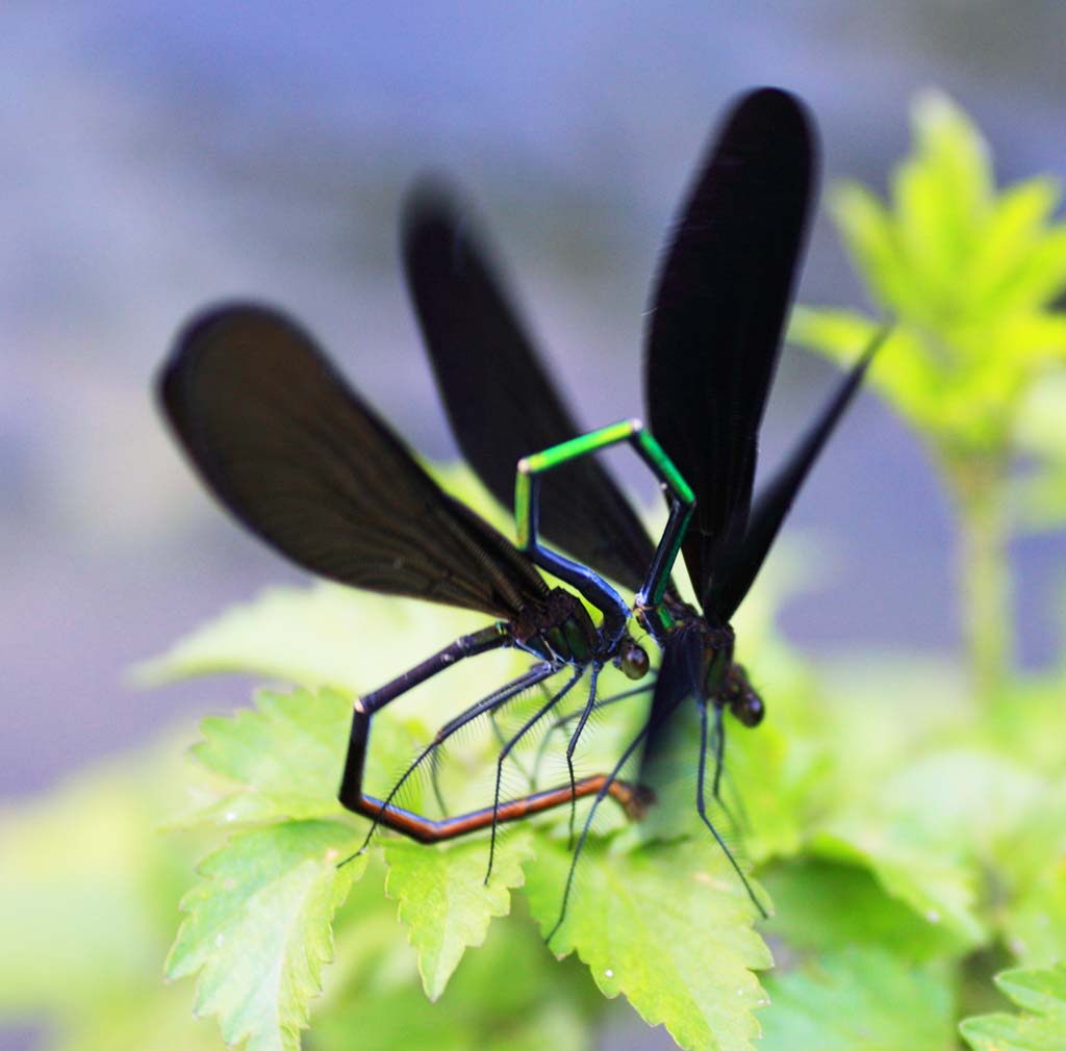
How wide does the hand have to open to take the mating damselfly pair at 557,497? 5.6 cm.
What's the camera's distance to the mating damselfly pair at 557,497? 15.1 cm.
